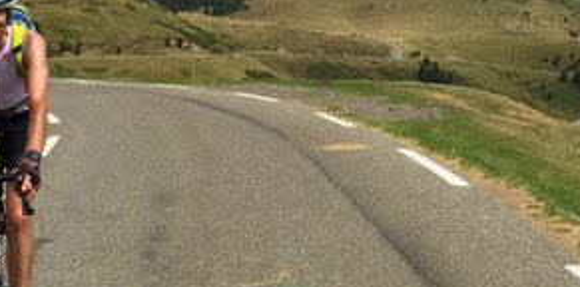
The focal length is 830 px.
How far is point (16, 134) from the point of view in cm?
667

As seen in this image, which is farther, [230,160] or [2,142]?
[230,160]

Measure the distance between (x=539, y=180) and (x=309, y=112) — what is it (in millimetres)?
8273

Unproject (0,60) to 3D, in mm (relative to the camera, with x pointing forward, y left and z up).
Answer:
(6288, 2132, 624)

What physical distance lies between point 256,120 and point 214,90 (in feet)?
35.1

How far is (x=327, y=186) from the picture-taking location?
38.2ft

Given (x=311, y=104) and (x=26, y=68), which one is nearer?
(x=26, y=68)

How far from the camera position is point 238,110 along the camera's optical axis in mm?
21757

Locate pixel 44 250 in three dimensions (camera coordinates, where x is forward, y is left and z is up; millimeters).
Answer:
(9069, 2557, -1099)

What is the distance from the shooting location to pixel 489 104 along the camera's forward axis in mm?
29125

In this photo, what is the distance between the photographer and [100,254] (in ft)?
29.2

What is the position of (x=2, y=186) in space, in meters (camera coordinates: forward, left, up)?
(6.34, 2.10, -0.30)

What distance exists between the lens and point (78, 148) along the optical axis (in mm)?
15958

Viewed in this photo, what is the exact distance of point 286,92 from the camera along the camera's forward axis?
27171mm

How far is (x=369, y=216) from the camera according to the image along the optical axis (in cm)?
992

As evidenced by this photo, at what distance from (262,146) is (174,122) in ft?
16.2

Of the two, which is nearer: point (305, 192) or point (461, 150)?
point (305, 192)

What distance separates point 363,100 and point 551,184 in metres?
10.8

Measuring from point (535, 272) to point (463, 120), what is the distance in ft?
42.7

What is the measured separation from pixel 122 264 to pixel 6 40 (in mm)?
3017

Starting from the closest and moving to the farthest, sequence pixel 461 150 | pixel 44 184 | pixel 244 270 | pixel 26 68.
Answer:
pixel 26 68
pixel 244 270
pixel 44 184
pixel 461 150

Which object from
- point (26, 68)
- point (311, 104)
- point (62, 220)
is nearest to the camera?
point (26, 68)

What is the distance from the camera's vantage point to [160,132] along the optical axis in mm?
18090
